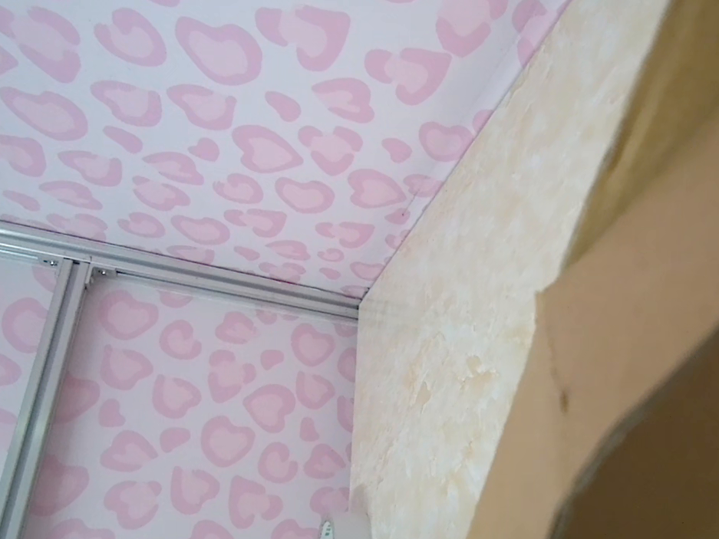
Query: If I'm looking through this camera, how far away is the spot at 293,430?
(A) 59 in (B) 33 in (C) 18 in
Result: (B)
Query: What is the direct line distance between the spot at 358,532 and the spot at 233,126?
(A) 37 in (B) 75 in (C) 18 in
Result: (C)
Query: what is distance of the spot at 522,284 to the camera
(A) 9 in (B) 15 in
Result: (B)
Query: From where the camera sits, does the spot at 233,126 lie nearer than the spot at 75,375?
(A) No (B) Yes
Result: (B)
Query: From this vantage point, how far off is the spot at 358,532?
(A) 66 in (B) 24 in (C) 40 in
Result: (B)
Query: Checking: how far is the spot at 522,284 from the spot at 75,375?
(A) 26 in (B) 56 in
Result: (A)
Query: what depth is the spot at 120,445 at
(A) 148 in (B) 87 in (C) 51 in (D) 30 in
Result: (D)
